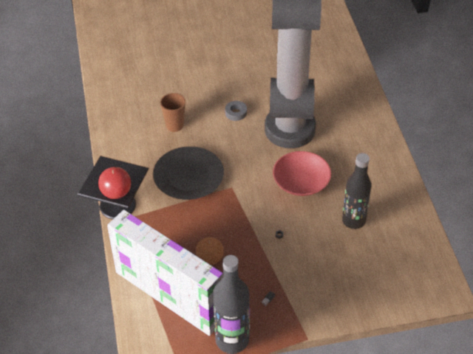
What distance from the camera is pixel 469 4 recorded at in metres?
4.310

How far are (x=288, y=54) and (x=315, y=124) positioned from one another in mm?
287

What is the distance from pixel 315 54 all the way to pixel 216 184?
58.3 centimetres

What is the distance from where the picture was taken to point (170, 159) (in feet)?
7.963

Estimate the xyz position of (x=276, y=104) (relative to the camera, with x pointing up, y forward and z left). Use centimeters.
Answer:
(18.7, 236.7, -10.1)

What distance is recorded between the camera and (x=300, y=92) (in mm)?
2350

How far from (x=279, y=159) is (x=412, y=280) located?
1.543ft

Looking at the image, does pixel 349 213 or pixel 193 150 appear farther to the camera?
pixel 193 150

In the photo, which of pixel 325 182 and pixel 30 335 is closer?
pixel 325 182

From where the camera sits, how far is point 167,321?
211.6 centimetres

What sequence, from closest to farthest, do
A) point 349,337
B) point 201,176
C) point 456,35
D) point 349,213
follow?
point 349,337 → point 349,213 → point 201,176 → point 456,35

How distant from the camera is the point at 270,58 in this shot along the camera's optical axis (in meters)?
2.699

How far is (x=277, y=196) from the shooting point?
235.6 centimetres

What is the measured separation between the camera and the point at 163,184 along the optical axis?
2369 millimetres

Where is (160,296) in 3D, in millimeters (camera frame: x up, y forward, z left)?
(-275, 2128, 176)

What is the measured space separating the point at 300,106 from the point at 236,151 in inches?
8.61

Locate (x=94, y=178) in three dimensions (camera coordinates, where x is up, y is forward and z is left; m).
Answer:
(-0.005, 2.268, 0.349)

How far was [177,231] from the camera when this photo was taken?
228.6 centimetres

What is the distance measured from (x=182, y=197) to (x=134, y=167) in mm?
147

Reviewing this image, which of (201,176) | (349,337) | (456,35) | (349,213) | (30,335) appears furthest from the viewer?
(456,35)

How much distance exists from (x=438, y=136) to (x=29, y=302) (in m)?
1.741

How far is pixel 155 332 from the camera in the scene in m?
2.096
